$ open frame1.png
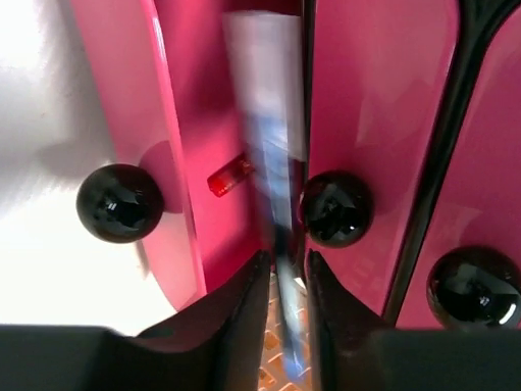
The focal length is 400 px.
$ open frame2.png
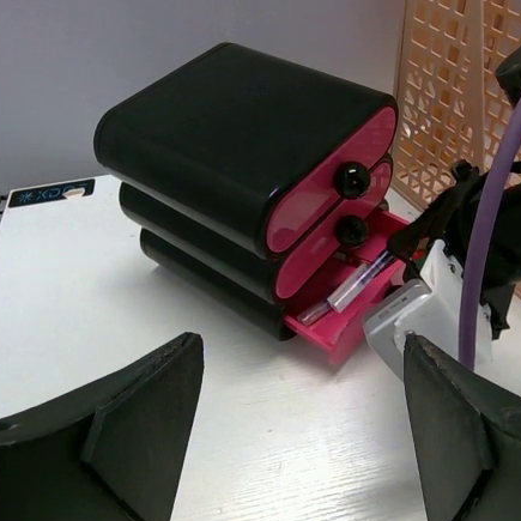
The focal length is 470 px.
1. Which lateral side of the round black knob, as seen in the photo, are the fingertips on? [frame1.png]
Right
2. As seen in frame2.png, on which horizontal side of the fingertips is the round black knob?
Right
